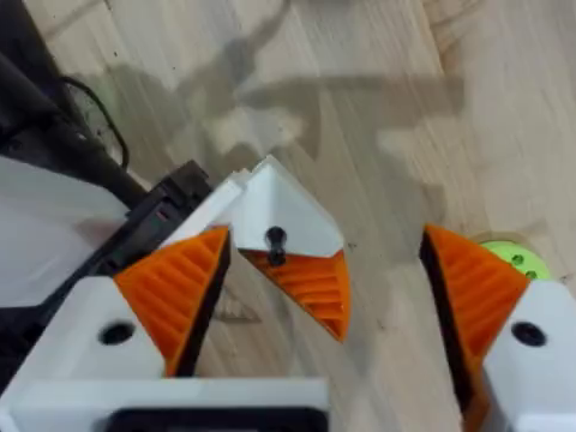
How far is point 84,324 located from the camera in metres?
0.119

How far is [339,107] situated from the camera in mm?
346

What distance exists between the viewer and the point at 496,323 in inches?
4.70

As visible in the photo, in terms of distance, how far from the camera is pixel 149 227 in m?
0.188

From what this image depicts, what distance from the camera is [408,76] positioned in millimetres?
337

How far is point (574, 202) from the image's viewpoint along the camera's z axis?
0.353 m

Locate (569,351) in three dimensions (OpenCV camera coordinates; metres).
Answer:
(0.069, 0.033, 0.105)

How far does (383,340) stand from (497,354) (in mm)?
303

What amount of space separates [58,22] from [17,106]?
197 mm

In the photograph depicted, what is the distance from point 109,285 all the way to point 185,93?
24.9cm

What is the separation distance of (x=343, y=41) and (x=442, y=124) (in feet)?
0.332

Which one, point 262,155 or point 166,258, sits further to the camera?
point 262,155

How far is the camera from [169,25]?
34.0cm

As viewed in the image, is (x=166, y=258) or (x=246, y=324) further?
(x=246, y=324)

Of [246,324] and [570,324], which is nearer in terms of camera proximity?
[570,324]

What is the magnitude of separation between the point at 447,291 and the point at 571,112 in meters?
0.287

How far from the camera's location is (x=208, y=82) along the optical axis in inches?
13.71

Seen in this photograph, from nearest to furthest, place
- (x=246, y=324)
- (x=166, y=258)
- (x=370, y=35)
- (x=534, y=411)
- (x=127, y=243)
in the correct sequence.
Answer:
(x=534, y=411) < (x=166, y=258) < (x=127, y=243) < (x=370, y=35) < (x=246, y=324)

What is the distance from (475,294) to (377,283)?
0.255 meters

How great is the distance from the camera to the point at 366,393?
412mm

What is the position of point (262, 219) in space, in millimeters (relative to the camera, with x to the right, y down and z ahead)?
(-11, 1, 198)

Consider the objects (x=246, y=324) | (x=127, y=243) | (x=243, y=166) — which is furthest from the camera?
(x=246, y=324)

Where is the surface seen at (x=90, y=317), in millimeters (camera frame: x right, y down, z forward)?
(-53, 27, 122)
